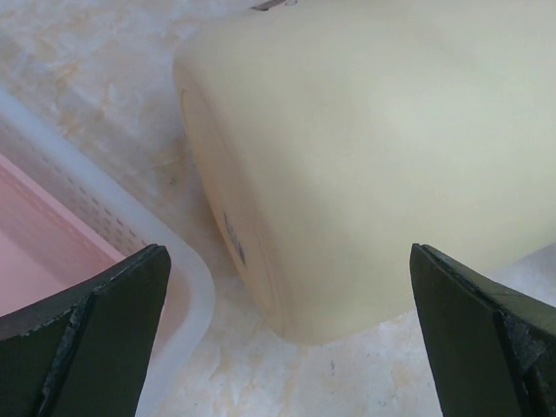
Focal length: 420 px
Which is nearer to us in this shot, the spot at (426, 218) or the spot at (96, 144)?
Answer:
the spot at (426, 218)
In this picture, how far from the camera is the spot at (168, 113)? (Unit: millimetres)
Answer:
393 millimetres
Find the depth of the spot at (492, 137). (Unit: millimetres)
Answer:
188 millimetres
